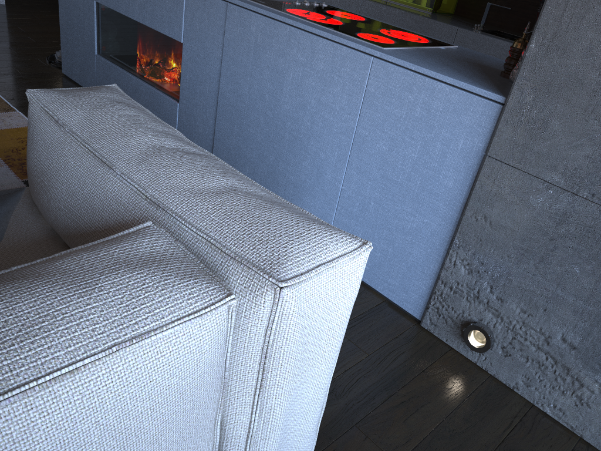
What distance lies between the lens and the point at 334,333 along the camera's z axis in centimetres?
104

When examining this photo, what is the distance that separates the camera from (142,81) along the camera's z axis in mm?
2819

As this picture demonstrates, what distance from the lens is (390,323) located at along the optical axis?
1857 millimetres

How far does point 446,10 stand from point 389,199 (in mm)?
3312

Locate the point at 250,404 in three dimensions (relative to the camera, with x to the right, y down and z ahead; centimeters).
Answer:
(-10, 34, 101)

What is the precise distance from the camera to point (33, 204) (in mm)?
1431

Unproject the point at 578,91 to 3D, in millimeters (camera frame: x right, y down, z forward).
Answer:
(706, -348, 1322)

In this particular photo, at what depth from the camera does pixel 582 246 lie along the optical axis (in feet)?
4.62

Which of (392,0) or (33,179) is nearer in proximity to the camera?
(33,179)

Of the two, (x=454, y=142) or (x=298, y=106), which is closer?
(x=454, y=142)

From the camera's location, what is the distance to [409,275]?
73.2 inches

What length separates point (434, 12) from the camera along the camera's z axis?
14.3 feet

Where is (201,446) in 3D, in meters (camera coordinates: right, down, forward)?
(-0.18, 0.39, 0.93)

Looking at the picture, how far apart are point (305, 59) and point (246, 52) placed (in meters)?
0.34

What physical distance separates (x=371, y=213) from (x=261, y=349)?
1.07m

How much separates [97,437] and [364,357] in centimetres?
111

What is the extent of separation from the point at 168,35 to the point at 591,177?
2.00m

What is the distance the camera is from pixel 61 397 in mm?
647

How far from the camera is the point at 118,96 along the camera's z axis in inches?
57.6

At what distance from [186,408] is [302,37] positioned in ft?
4.93

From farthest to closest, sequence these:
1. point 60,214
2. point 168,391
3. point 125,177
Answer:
point 60,214 > point 125,177 > point 168,391

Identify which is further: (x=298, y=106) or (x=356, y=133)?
(x=298, y=106)

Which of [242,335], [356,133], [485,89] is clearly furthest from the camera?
[356,133]
